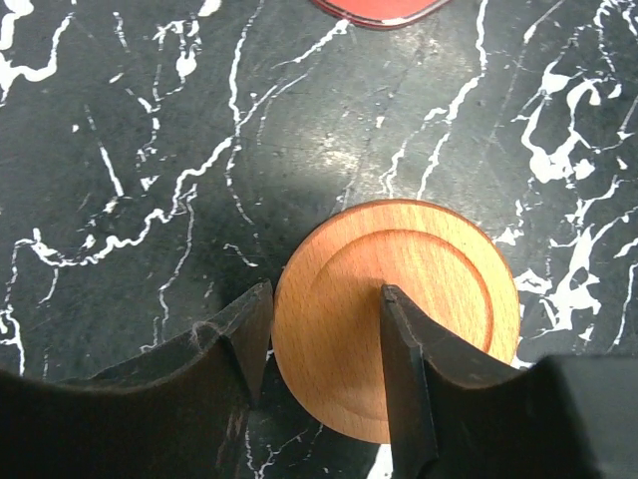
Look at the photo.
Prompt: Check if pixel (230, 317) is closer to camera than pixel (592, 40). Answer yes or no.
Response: yes

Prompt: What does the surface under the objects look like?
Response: It is a dark, marble-patterned surface with white veins.

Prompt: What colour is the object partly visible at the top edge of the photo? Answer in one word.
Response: Red

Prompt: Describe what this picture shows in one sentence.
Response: Two black gripper fingers are positioned over a round wooden disc on a dark marbled surface, with part of a red object at the top edge.

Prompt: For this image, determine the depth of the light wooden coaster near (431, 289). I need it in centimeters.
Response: 15.2 cm

